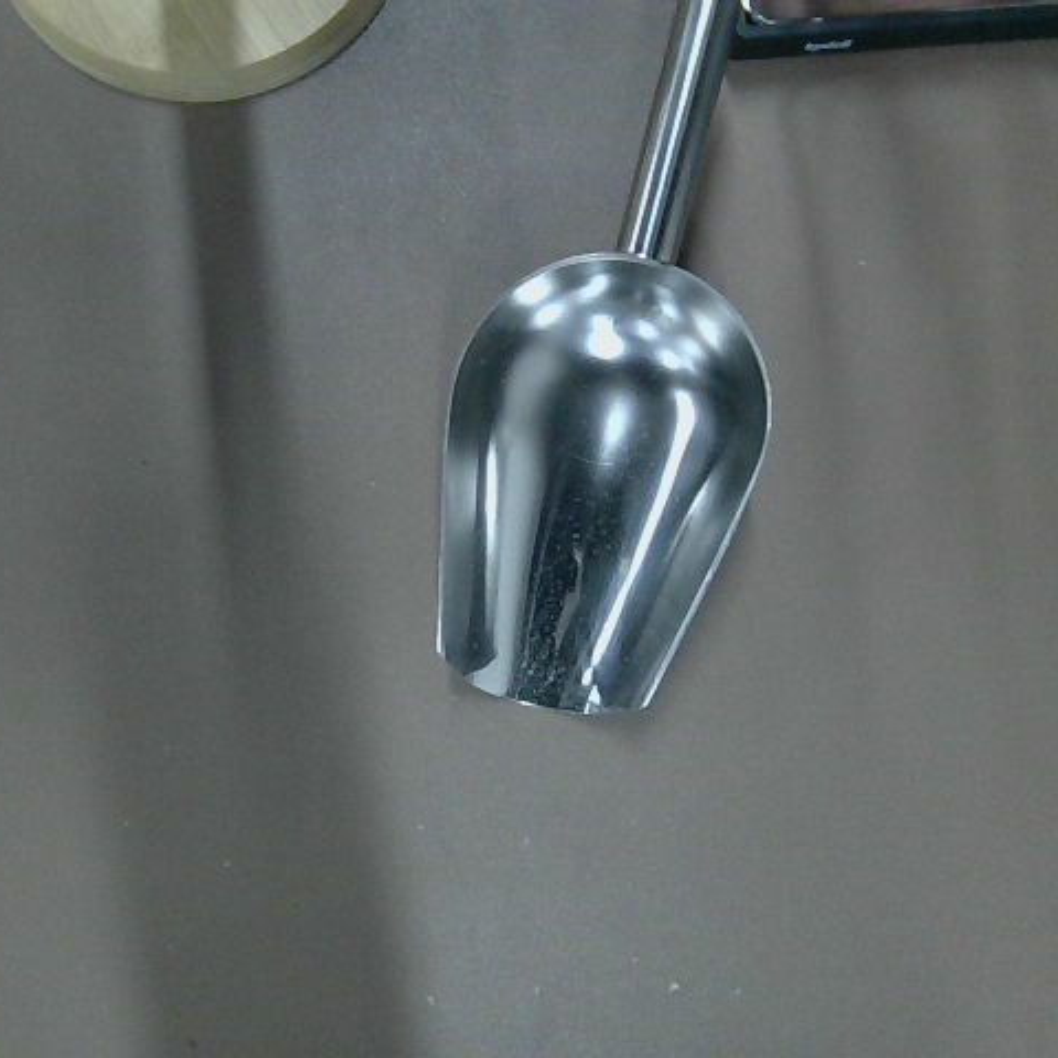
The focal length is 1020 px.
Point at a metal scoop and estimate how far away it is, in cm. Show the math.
Pixel: (609, 408)
Endpoints: (482, 322), (766, 379)
Size in the image = √((766 − 482)² + (379 − 322)²) = 290 px
Physical size ≈ 8.6 cm
Distance = focal length × physical size ÷ size in the image = 1020 × 8.6 ÷ 290 = 30.2 cm
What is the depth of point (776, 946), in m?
0.344
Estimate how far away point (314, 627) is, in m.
0.345
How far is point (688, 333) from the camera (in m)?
0.302
